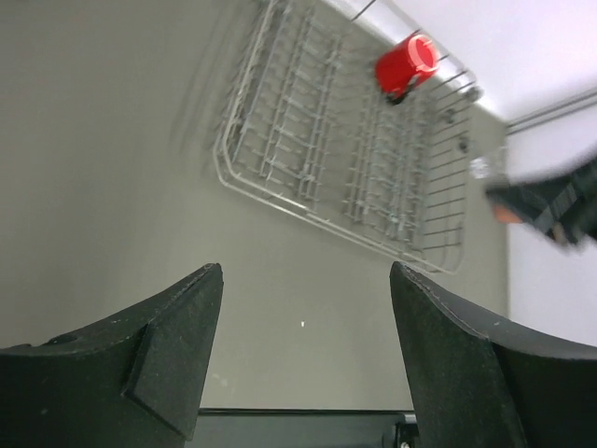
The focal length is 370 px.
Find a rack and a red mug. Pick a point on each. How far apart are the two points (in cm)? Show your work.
Rack: pixel (313, 144), depth ≈ 60.5 cm
Red mug: pixel (405, 67), depth ≈ 65.2 cm
Difference in the image plane ≈ 22.3 cm
Depth difference = 65.2 − 60.5 = 4.7 cm
Distance = √(difference in the image plane² + depth difference²) = √(22.3² + 4.7²) = 22.8 cm
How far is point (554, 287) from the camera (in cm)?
81.6
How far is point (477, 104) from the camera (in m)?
0.91
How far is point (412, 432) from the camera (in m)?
0.61
